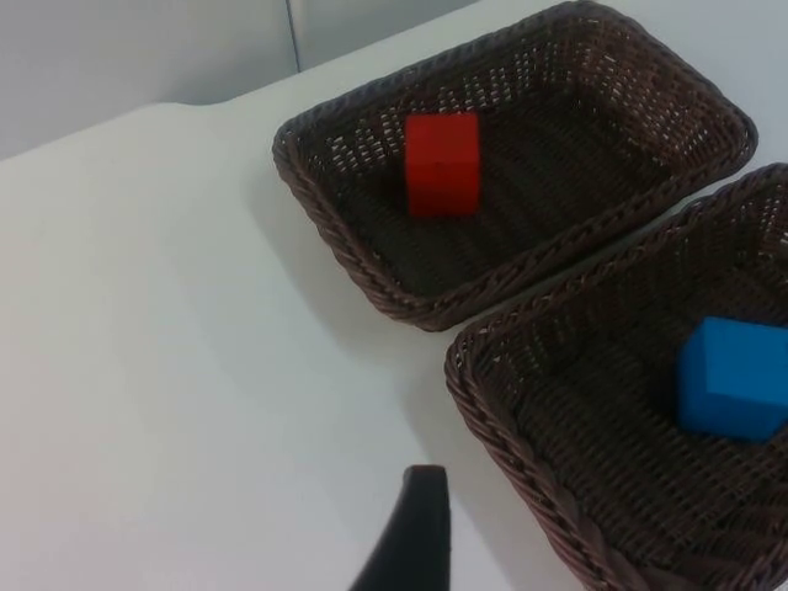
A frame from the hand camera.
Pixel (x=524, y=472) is 6 centimetres above the tabletop.
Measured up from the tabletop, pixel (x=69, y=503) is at 0 centimetres.
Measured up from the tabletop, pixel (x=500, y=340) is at 6 centimetres.
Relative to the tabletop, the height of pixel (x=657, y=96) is 5 centimetres.
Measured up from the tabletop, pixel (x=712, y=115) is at 6 centimetres.
